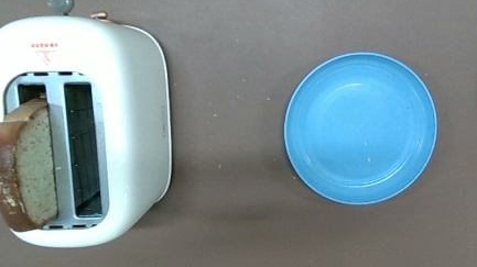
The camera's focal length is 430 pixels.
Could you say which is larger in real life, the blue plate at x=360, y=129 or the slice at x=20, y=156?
the blue plate
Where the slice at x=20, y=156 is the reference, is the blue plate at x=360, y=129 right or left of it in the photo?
right
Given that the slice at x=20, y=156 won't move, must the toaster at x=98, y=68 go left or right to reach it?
left
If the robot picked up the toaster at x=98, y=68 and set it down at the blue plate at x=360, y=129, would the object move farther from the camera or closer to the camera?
farther
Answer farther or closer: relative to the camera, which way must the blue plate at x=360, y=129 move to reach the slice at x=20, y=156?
closer
